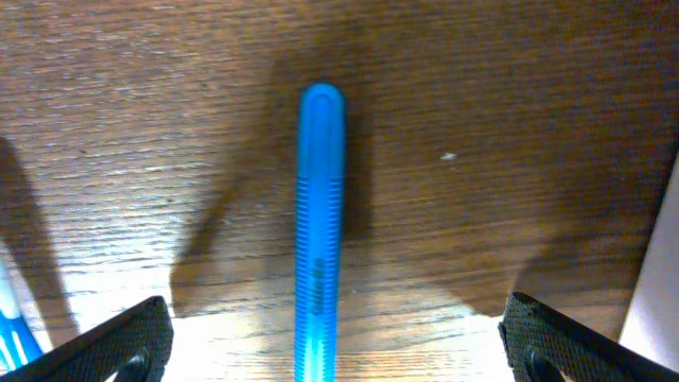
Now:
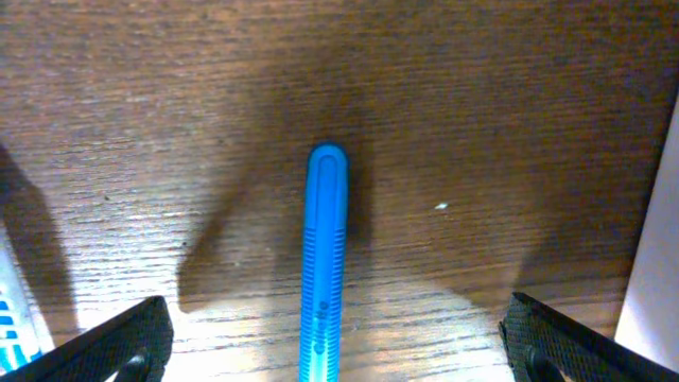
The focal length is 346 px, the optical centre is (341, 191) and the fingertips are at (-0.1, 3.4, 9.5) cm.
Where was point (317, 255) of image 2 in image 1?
[311, 207]
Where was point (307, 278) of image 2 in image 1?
[301, 237]
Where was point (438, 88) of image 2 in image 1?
[445, 20]
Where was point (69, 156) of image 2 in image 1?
[38, 104]
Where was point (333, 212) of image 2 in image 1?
[328, 159]
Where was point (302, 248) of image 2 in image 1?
[295, 204]
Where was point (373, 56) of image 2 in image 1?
out of view
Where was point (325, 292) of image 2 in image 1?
[320, 248]
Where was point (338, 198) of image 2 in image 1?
[334, 143]
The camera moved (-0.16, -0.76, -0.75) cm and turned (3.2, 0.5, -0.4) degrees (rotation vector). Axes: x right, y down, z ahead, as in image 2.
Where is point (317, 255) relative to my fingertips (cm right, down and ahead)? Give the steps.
Same point in image 1: (311, 207)
Lens distortion: small
Corrected for the turn = (311, 207) rotated by (-3.2, -0.5, 0.4) degrees = (308, 226)
Parallax in y = 226 − 255 = -29 px
Pixels from centre = 226 − 191 = 35 px
Depth = (focal length × move down − pixels from centre × move ahead) ÷ parallax = (346 × (-0.76) − 35 × (-0.75)) ÷ (-29) = (-262.96 − (-26.25)) ÷ (-29) = -236.71 ÷ (-29) = 8.2 cm
Right of the camera = (x − centre x) × depth ÷ focal length = (317 − 341) × 8.2 ÷ 346 = -0.6 cm
Down from the camera = (y − centre y) × depth ÷ focal length = (255 − 191) × 8.2 ÷ 346 = 1.5 cm
From the fingertips = (right, down, depth) − fingertips = (-0.6, 1.5, 8.2) − (-0.1, 3.4, 9.5) = (-0.5, -1.9, -1.3) cm
Would the fingertips close on that exact spot? no
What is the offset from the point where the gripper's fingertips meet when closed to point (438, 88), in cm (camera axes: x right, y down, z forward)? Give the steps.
Same point in image 1: (445, 20)
Lens distortion: small
Corrected for the turn = (445, 20) rotated by (-3.2, -0.5, 0.4) degrees = (440, 45)
Parallax in y = 45 − 88 = -43 px
Pixels from centre = 45 − 191 = -146 px
Depth = (focal length × move down − pixels from centre × move ahead) ÷ parallax = (346 × (-0.76) − (-146) × (-0.75)) ÷ (-43) = (-262.96 − 109.5) ÷ (-43) = -372.46 ÷ (-43) = 8.7 cm
Right of the camera = (x − centre x) × depth ÷ focal length = (438 − 341) × 8.7 ÷ 346 = 2.4 cm
Down from the camera = (y − centre y) × depth ÷ focal length = (88 − 191) × 8.7 ÷ 346 = -2.6 cm
From the fingertips = (right, down, depth) − fingertips = (2.4, -2.6, 8.7) − (-0.1, 3.4, 9.5) = (2.5, -6.0, -0.8) cm
Would the fingertips close on that exact spot? no
